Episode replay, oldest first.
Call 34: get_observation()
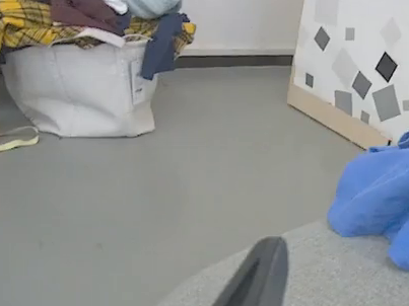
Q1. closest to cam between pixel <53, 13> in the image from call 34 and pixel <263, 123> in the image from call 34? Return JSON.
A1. {"value": "pixel <53, 13> in the image from call 34"}

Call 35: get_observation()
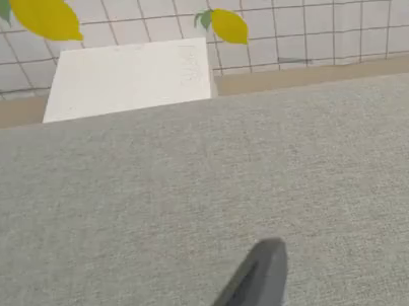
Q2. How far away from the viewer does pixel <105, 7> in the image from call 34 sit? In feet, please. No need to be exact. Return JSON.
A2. {"value_ft": 4}

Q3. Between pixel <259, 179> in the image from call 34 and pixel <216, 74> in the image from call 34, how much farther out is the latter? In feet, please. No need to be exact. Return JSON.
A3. {"value_ft": 2}

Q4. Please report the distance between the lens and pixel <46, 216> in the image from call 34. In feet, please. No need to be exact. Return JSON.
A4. {"value_ft": 4}

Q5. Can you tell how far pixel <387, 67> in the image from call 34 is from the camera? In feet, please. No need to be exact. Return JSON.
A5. {"value_ft": 4}

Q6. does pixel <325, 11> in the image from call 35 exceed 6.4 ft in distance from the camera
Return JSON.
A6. {"value": false}

